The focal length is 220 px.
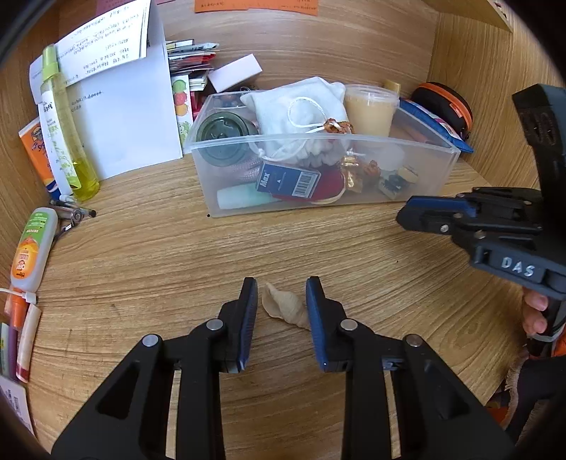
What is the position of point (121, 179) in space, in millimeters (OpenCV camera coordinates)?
(-215, -66, 225)

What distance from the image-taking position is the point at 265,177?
16.1 centimetres

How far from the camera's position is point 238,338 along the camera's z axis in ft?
0.244

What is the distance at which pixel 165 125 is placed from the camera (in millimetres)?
218

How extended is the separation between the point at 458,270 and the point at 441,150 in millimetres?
117

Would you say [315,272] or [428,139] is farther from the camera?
[428,139]

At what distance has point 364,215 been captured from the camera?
19.8 centimetres

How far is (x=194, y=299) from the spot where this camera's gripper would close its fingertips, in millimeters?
61

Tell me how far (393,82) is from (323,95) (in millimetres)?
298

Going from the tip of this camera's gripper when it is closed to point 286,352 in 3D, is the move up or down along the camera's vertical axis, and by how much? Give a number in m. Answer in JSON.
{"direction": "down", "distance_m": 0.038}

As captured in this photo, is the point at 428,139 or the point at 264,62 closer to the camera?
the point at 428,139

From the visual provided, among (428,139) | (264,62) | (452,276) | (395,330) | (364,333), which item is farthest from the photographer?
(264,62)

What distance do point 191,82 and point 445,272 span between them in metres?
0.343

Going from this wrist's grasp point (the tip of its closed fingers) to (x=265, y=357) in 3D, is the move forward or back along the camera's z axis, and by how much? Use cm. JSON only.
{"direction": "back", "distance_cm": 1.9}

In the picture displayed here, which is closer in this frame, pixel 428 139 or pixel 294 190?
pixel 294 190

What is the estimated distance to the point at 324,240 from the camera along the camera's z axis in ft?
0.572

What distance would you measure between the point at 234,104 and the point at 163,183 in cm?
13.6

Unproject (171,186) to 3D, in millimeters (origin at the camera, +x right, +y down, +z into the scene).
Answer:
(-124, -47, 214)

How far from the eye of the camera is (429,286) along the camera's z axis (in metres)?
0.145

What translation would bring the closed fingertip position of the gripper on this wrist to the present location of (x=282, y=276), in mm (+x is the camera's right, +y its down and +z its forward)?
(-1, -1, 19)

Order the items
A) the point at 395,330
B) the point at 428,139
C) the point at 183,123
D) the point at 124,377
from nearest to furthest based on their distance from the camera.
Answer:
1. the point at 124,377
2. the point at 395,330
3. the point at 428,139
4. the point at 183,123

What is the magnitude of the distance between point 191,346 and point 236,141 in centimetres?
11.8

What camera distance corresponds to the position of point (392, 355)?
61 mm

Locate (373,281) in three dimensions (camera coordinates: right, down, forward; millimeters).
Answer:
(67, 39, 149)

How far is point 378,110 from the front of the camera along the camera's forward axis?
0.183 meters

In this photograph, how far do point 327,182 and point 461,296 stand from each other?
6.26 inches

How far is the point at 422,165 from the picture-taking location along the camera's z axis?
17.3 cm
